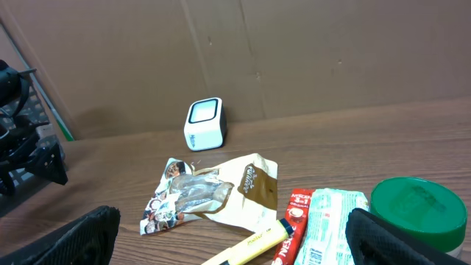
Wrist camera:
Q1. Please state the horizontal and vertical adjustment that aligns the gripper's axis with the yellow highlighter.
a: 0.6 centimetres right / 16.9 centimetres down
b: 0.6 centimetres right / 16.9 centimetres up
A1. a

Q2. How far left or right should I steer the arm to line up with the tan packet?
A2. 1.4 centimetres left.

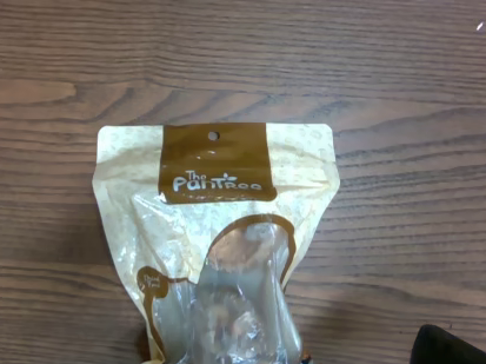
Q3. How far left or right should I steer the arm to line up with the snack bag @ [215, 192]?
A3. 1.5 centimetres right.

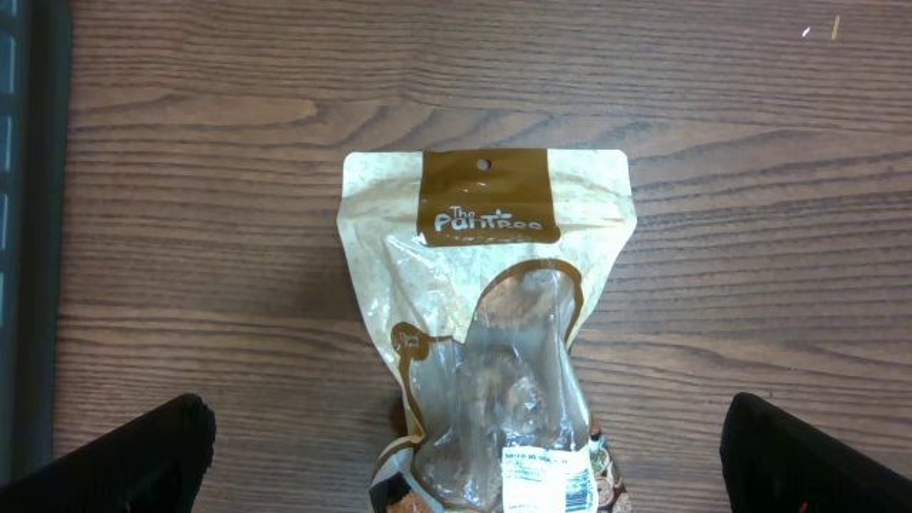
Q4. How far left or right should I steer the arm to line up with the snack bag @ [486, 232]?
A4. 1.5 centimetres right.

